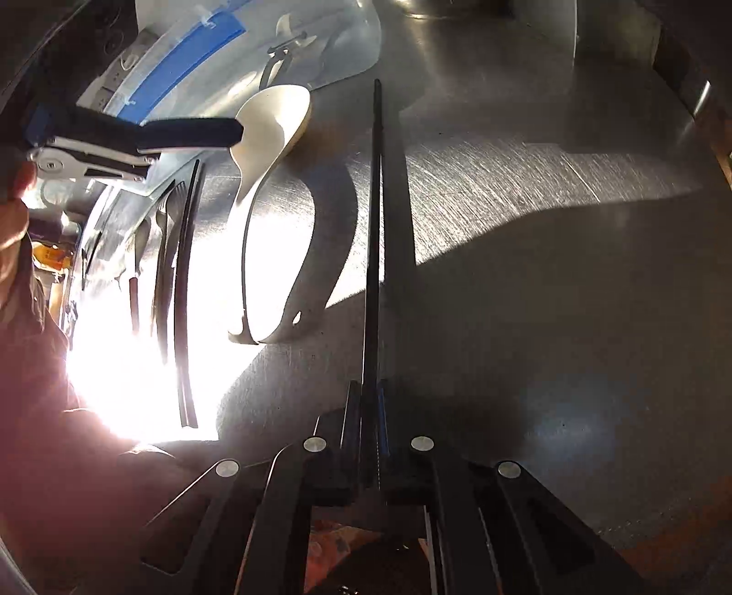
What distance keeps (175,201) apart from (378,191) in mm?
257

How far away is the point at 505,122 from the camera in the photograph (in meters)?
0.145

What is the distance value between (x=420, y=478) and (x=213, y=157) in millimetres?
334

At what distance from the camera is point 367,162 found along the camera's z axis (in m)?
0.175

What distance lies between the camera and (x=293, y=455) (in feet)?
0.253

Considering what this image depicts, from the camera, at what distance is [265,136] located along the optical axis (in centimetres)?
20.4

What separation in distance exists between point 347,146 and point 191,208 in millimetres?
182

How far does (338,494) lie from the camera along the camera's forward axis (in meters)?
0.066

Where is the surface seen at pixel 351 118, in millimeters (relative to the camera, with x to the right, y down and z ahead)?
(-10, -159, 187)

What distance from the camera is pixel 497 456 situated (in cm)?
12.9

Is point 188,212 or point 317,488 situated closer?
point 317,488

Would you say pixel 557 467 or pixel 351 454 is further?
pixel 557 467

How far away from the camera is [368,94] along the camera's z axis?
0.609ft

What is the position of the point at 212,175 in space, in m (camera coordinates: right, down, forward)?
(-0.158, -0.146, 0.236)

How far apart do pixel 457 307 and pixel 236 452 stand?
0.186 m

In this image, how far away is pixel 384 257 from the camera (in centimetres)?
16.3

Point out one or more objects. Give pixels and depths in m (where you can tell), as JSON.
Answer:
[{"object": "fork", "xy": [166, 239], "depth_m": 0.250}, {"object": "black chopstick", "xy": [374, 229], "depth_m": 0.167}, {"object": "steel table", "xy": [526, 192]}, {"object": "white rice spoon", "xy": [270, 137], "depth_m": 0.204}]

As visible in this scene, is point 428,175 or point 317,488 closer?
point 317,488
